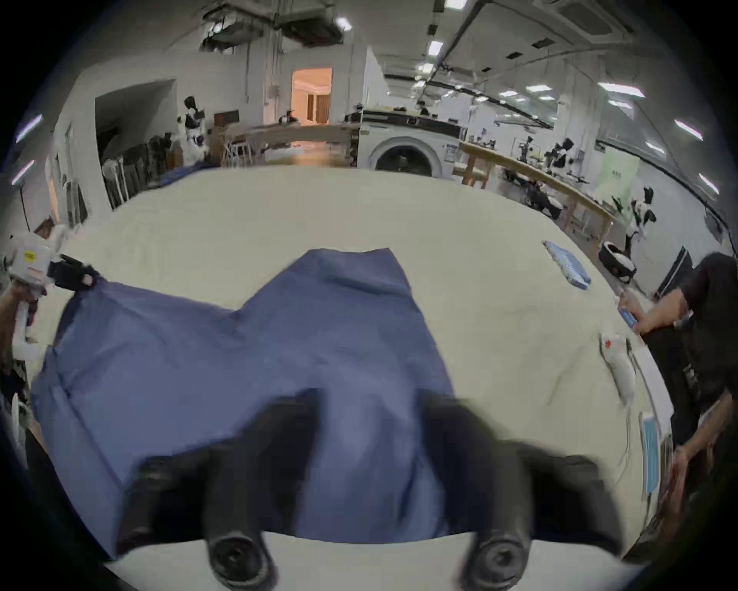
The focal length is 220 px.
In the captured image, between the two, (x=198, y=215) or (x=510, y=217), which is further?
(x=510, y=217)

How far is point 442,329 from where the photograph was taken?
228 millimetres

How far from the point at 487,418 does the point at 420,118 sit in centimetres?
135.2

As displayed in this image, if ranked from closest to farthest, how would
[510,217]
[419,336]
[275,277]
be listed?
[419,336]
[275,277]
[510,217]

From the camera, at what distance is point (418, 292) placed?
0.269 m

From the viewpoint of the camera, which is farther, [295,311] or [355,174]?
[355,174]

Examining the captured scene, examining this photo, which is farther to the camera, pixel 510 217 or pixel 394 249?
pixel 510 217

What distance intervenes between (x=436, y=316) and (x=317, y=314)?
0.132m

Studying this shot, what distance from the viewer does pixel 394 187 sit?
1.957 feet

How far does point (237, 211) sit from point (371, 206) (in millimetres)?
305

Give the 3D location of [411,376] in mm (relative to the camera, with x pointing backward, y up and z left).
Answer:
(-178, -69, -37)

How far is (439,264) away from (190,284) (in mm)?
363

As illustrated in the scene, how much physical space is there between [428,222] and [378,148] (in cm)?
97.4

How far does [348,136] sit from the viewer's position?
118.2 centimetres

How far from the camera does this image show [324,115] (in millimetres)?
4539

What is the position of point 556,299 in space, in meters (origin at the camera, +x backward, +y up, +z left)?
(-0.294, -0.007, -0.332)

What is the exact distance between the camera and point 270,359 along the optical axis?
0.175 meters

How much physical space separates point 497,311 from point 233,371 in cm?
31.0

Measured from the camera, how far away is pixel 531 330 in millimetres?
237

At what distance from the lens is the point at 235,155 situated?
124.16 inches

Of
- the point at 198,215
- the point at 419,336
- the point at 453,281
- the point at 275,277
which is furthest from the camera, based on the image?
the point at 198,215

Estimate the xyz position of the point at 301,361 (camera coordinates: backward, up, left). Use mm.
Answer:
(-177, -57, 58)

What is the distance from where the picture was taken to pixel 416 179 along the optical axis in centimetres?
72.8
